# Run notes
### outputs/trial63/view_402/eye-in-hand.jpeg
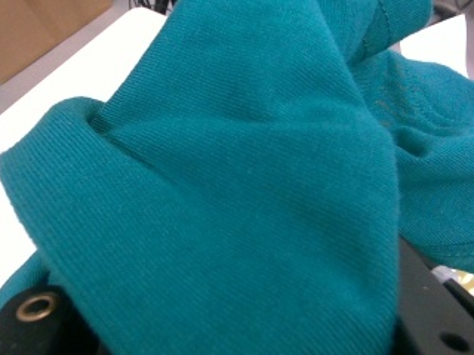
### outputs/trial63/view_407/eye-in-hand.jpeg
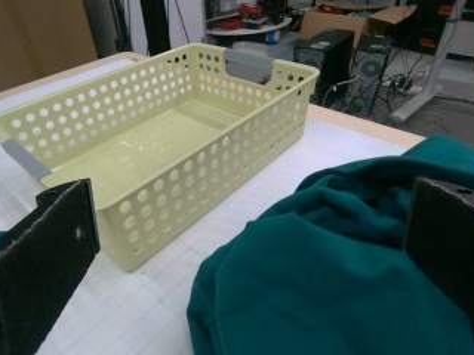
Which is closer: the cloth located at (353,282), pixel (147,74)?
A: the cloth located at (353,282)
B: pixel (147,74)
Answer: A
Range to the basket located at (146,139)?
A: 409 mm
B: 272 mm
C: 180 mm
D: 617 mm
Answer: A
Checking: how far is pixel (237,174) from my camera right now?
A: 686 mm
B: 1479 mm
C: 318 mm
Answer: C
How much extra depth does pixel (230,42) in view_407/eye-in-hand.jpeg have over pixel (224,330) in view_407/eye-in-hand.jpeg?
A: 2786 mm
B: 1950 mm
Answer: B
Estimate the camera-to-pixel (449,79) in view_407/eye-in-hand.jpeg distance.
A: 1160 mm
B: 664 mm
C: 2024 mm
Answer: C
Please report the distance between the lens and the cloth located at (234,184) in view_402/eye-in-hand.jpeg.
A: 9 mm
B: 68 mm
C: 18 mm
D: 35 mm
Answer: B
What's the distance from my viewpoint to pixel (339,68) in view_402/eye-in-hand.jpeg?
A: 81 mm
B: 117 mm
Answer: A
